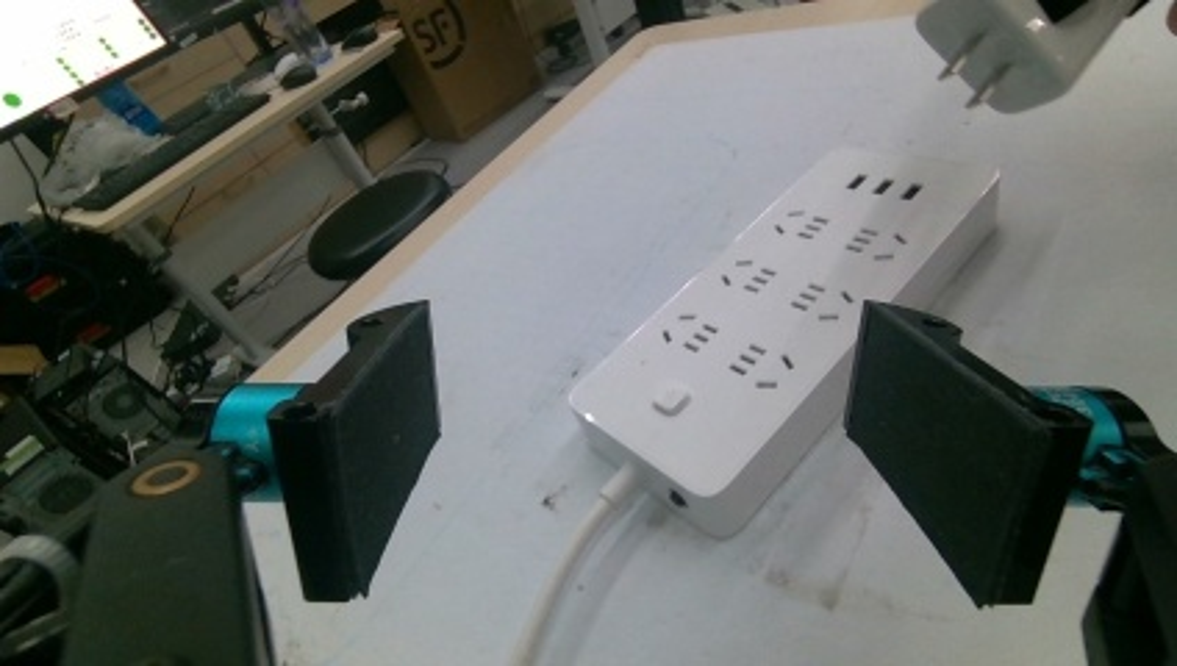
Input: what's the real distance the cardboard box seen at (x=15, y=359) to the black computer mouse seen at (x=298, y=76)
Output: 1.487 m
